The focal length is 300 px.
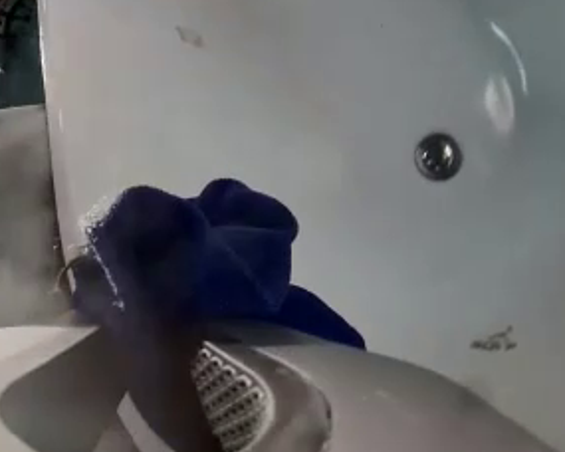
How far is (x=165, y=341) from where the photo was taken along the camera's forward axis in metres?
0.10

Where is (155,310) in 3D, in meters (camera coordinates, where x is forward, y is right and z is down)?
(0.099, -0.041, 0.031)

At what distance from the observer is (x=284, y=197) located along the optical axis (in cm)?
46.2

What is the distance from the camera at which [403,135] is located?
48.5 cm

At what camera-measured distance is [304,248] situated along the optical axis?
0.46 metres

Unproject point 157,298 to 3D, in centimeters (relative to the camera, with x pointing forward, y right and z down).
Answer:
(9.9, -4.1, 2.7)

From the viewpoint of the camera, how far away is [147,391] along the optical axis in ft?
0.32

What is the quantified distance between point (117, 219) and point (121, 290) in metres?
0.03

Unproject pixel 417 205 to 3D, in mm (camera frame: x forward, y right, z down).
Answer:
(475, 201, -25)

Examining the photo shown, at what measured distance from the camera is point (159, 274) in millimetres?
101

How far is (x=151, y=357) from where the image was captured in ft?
0.33

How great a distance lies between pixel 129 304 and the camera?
0.10m

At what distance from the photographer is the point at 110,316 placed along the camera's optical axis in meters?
0.09
